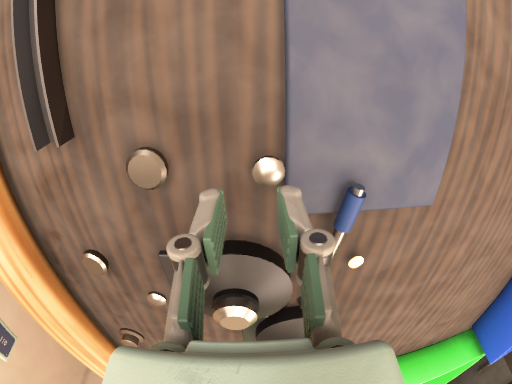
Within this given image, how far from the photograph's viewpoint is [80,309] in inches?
10.94

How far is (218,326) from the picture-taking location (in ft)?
0.994

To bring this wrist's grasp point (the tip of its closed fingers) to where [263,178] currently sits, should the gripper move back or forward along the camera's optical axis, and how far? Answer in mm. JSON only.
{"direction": "forward", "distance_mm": 46}

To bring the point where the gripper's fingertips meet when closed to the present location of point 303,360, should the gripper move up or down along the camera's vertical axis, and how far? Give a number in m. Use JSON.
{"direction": "down", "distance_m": 0.022}

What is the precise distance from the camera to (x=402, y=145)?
0.555ft

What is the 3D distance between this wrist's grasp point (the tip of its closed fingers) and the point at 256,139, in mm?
66

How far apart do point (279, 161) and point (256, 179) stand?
0.022 meters

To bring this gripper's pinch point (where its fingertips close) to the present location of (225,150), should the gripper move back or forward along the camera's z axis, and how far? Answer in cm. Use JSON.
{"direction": "forward", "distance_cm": 4.3}

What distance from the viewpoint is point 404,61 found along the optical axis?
137mm

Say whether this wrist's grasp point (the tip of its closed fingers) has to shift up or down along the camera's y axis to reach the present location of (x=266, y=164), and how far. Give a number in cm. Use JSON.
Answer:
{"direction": "up", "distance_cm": 3.5}

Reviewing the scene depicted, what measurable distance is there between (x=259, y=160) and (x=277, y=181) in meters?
0.021

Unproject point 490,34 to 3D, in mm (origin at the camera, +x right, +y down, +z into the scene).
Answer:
(208, -140, 120)

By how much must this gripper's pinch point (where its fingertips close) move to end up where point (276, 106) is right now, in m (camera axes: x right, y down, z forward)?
(0.016, -0.073, 0.027)

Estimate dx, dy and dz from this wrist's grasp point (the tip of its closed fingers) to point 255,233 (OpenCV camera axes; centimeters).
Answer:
(0.2, 2.1, 8.3)

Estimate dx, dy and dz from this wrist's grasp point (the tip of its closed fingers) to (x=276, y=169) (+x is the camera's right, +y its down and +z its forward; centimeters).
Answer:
(1.7, -3.1, 4.3)

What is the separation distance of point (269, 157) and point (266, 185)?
2.2 cm

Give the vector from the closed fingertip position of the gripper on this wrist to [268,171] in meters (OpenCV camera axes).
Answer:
(0.012, -0.030, 0.042)

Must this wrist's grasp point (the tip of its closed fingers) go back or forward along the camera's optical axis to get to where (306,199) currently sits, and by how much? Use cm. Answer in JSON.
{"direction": "forward", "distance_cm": 5.6}

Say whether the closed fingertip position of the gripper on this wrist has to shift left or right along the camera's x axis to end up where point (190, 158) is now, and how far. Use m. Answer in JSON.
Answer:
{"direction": "left", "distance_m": 0.046}

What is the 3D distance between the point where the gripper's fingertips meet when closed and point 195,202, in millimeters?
80
